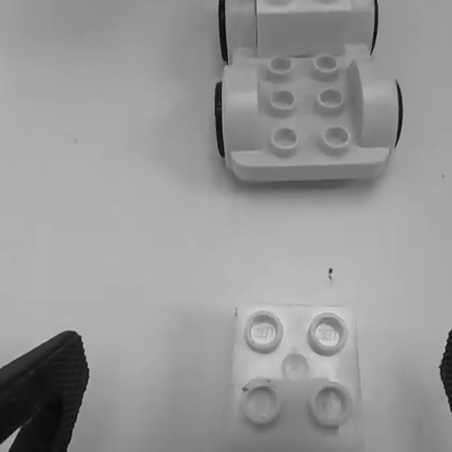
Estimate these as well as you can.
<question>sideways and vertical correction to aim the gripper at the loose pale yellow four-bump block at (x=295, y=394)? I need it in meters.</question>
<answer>0.007 m right, then 0.013 m down</answer>
